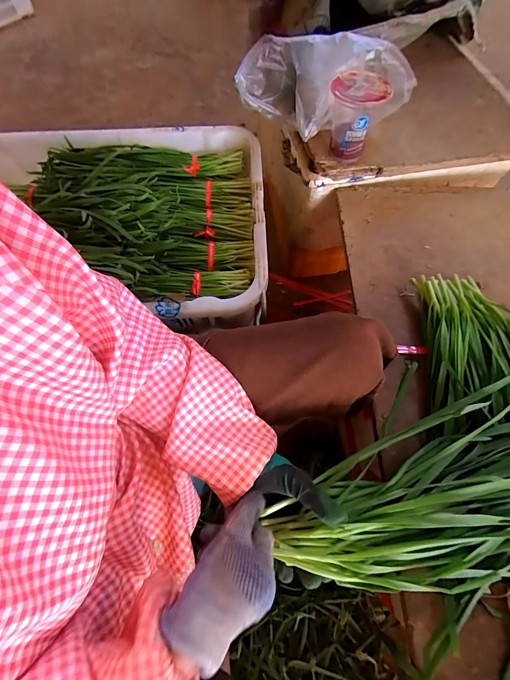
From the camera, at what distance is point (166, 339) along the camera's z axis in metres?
0.336

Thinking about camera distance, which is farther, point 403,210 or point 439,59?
point 439,59

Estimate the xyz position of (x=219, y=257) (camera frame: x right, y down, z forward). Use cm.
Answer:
(-7.0, -16.3, 57.5)

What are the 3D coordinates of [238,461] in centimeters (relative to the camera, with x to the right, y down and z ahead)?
(-1.8, 13.1, 31.4)

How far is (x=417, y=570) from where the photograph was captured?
0.298 m

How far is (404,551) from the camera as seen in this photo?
0.298 m

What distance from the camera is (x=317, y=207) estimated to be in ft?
2.012

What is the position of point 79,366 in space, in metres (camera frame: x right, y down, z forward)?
(-0.128, 0.020, 0.213)

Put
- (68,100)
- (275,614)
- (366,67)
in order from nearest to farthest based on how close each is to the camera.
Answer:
(366,67) → (275,614) → (68,100)

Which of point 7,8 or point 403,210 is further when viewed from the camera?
point 7,8

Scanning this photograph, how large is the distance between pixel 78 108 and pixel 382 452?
5.594ft

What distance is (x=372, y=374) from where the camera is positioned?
0.353 metres

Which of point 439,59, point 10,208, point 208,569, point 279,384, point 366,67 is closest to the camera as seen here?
point 10,208

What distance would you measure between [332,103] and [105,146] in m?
0.508

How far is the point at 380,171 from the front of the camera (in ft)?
1.686

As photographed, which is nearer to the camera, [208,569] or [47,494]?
[47,494]

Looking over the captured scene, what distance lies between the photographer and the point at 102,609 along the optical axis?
299 millimetres

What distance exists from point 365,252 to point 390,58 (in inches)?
11.15

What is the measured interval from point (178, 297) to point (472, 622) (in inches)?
21.48

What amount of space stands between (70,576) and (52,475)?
7.9cm

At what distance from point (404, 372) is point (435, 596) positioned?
258 millimetres

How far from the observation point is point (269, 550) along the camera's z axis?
0.275 meters

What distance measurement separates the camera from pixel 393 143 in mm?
554
